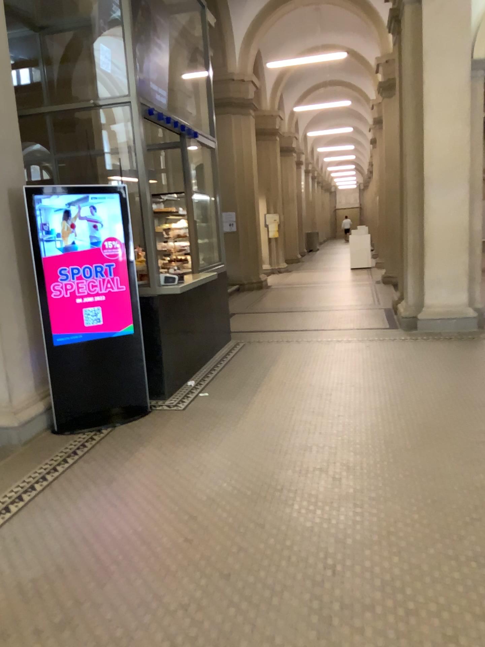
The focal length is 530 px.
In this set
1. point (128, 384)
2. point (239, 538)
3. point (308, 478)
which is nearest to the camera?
point (239, 538)

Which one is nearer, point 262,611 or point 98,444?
point 262,611

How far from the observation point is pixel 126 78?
418cm

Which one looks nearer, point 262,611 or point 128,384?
point 262,611

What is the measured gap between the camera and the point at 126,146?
4316 mm

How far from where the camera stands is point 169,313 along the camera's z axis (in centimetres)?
475

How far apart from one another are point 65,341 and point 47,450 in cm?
81

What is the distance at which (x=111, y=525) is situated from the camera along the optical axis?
2.70 meters

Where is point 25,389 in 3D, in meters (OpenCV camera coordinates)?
(-1.65, 0.51, 4.03)

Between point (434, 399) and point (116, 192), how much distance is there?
117 inches

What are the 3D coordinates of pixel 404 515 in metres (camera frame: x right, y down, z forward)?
(0.78, 0.95, 2.61)

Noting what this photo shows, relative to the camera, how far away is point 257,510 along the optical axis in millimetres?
2748

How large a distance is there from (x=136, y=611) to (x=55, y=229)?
2753 millimetres

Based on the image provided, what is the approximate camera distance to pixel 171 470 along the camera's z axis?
129 inches

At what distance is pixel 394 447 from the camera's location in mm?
3379

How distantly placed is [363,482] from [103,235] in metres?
2.62

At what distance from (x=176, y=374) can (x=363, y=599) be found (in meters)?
3.09

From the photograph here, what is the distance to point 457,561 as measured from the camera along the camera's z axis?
88.6 inches

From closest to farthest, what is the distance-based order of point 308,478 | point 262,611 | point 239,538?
1. point 262,611
2. point 239,538
3. point 308,478

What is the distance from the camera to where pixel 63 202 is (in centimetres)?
394

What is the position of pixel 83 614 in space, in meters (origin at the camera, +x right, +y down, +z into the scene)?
(-0.62, 1.14, 2.08)

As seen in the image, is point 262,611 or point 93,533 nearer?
point 262,611

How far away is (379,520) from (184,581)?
0.97 metres
